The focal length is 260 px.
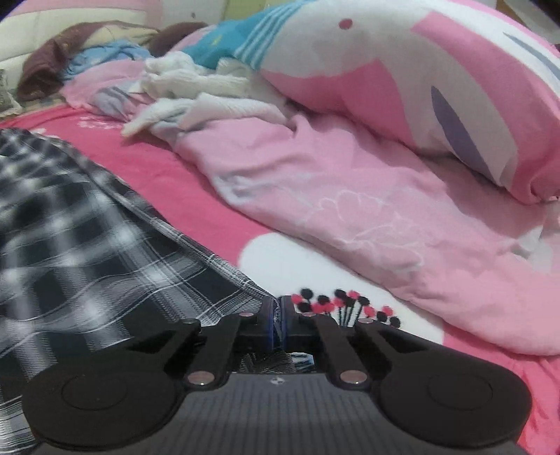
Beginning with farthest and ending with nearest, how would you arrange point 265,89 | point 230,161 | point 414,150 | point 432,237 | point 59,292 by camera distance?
point 265,89 > point 414,150 > point 230,161 > point 432,237 > point 59,292

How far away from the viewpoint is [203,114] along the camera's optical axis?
12.44 inches

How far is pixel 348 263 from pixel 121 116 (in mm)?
525

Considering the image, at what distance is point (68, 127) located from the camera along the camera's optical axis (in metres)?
0.38

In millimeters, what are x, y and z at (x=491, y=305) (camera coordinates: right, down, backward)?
(207, 65, -185)

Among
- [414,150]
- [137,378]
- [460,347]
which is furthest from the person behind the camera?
[414,150]

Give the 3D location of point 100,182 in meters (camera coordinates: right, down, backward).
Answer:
(-0.204, -0.064, -0.246)

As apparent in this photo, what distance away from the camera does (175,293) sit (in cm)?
16.9

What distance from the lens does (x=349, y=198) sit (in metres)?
0.25

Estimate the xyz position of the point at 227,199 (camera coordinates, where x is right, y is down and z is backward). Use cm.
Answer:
(-5.1, -3.9, -25.8)

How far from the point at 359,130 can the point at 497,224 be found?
0.25 m

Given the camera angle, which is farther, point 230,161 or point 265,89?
point 265,89

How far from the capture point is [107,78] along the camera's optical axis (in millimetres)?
558

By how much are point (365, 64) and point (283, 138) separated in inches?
6.35

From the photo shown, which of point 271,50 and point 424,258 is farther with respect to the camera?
point 271,50

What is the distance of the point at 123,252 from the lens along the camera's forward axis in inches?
7.25

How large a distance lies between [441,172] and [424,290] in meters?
0.20

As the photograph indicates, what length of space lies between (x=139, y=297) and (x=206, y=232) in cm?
8.9

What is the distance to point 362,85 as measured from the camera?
31.3 centimetres

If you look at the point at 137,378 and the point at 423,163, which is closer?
the point at 137,378

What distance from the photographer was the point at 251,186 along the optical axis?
0.850ft

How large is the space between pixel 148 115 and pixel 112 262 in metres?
0.29

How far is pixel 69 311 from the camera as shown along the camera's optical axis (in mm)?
131
